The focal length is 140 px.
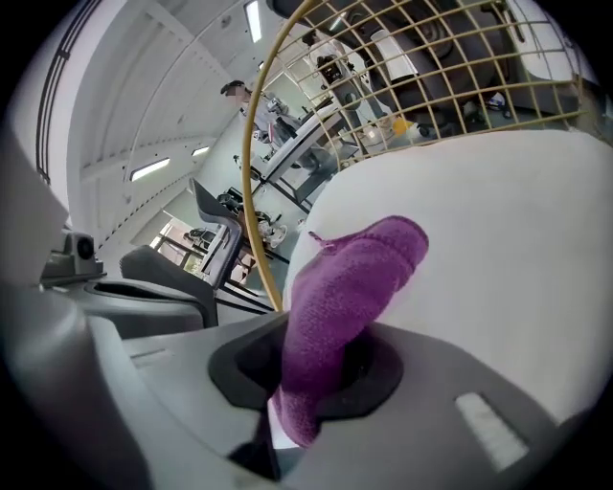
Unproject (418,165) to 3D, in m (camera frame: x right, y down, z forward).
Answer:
(0.126, -0.089, 0.132)

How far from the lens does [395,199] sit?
0.130 meters

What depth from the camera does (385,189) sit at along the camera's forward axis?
0.142m

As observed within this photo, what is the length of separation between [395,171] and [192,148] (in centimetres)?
540.7

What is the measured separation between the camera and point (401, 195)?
128mm

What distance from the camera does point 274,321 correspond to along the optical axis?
0.284ft

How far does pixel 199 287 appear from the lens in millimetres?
578

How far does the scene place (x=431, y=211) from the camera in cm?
10.3

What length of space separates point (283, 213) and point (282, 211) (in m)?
0.117

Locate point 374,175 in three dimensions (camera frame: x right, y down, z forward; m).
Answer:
(0.080, -0.082, 0.161)

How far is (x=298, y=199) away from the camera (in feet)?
3.770

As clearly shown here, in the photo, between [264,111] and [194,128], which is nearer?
[264,111]

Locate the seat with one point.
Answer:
(508,250)

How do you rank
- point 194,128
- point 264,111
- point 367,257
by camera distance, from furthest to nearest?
point 194,128
point 264,111
point 367,257

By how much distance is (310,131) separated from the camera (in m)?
0.780

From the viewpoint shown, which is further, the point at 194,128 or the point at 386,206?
the point at 194,128

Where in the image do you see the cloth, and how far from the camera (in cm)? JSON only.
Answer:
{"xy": [354, 278], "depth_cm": 6.2}

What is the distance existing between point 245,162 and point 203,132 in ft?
17.516

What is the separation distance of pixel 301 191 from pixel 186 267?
3672mm
